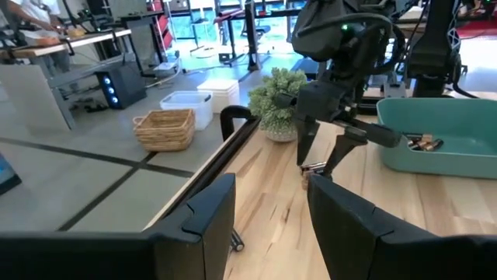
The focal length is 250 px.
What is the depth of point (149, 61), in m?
4.202
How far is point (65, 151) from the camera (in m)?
2.339
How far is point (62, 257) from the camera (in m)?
0.035
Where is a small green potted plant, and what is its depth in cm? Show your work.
Location: (285, 82)
Edges: (269, 137), (280, 69)
Apparent size = sqrt((280 - 269)^2 + (137 - 69)^2) = 69 px
True size ≈ 13.7 cm
Depth = focal length * true size / apparent size = 250 * 13.7 / 69 = 49.6 cm
